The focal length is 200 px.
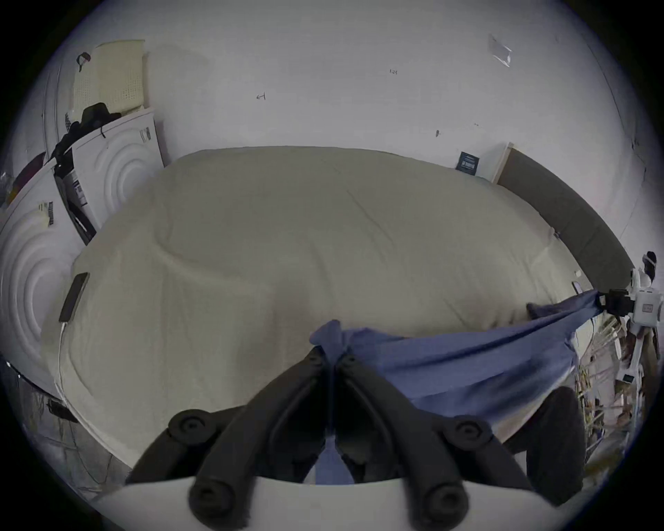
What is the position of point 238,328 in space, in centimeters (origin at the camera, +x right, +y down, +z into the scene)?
(-11.9, 7.9, 22.3)

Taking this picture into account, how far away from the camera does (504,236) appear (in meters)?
0.469

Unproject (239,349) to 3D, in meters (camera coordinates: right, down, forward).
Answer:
(-0.112, 0.100, 0.206)

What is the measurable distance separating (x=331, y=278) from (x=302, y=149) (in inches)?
30.67

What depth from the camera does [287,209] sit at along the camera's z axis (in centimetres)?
40.9

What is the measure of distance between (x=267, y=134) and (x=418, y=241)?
96.1 centimetres

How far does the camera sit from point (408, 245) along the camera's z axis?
1.202ft

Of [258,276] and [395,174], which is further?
[395,174]

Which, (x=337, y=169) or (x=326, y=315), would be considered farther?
(x=337, y=169)

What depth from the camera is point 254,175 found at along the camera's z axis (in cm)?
54.1

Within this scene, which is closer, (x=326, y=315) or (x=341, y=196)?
(x=326, y=315)

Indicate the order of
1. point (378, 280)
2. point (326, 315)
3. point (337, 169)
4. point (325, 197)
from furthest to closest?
point (337, 169) > point (325, 197) > point (378, 280) > point (326, 315)

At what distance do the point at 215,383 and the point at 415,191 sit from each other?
683 millimetres

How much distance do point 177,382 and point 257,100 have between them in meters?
1.136

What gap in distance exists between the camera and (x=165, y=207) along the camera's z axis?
39.8 centimetres

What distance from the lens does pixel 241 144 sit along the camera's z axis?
2.853 feet

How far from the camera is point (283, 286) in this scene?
274 millimetres

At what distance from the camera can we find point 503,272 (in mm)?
352

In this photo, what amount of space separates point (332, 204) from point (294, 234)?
13.9 cm

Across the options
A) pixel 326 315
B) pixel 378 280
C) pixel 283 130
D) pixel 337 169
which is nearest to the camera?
pixel 326 315

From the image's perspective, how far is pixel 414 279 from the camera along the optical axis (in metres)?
0.309

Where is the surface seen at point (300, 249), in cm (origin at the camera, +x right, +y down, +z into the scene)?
(-5.4, -2.9, 32.8)

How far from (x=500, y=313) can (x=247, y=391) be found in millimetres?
428
